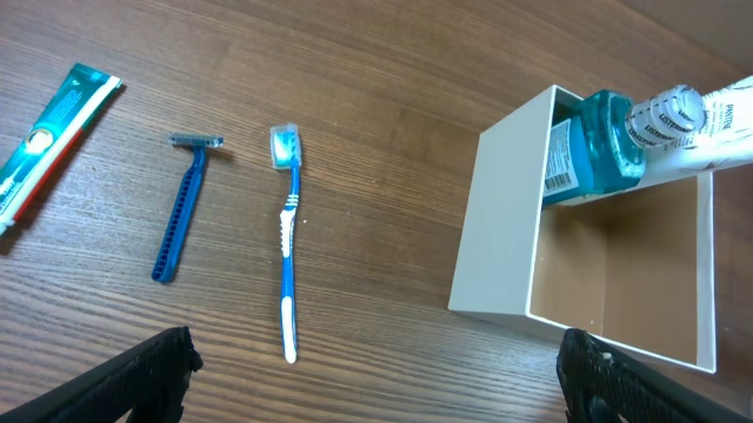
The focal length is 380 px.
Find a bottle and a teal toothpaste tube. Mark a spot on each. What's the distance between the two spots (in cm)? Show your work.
Bottle: at (602, 139), depth ≈ 27.0 cm
Teal toothpaste tube: at (87, 87), depth ≈ 27.5 cm
Offset across the image ≈ 37.4 cm
Depth offset = 27.5 − 27.0 = 0.5 cm
Total distance = √(offset across the image² + depth offset²) = √(37.4² + 0.5²) = 37.4 cm
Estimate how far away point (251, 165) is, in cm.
31.1
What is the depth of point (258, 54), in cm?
33.2
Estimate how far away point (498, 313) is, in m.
0.277
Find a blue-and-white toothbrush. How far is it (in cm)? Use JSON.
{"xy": [286, 140], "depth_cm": 31.1}
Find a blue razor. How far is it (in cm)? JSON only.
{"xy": [200, 142], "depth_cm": 28.8}
